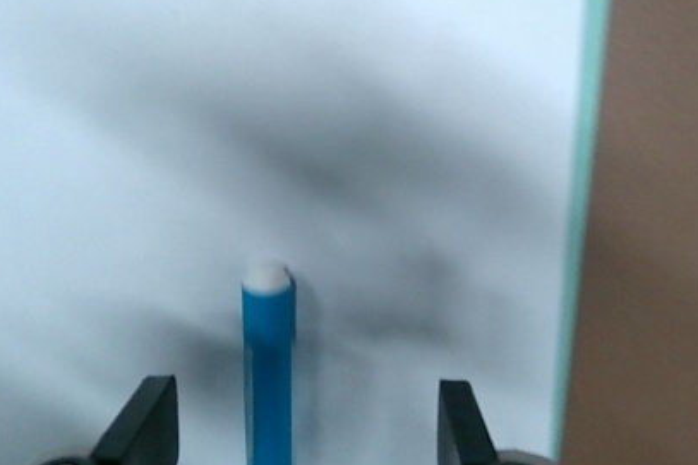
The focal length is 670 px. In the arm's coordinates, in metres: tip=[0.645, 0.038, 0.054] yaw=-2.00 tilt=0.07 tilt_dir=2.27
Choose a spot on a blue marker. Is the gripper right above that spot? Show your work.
Blue marker: at (270, 283)
Spot straight below the gripper: (326, 320)
Error right in the picture ≈ -0.017 m
Error up in the picture ≈ 0.015 m
Picture right, in the arm's axes = (cos(yaw), sin(yaw)) = (cos(-2.00), sin(-2.00)) = (-0.416, -0.909)
Picture up, in the arm's axes = (-sin(yaw), cos(yaw)) = (0.909, -0.416)
Move = error right × picture right + error up × picture up = -0.017 × (-0.416, -0.909) + 0.015 × (0.909, -0.416) = (0.021, 0.009) m
New position = tip + move = (0.645, 0.038) + (0.021, 0.009) = (0.666, 0.047) m
Length of the move = √(0.021² + 0.009²) = 0.023 m
Lined up (within 0.02 m)? 0.023 ≥ 0.02, so no
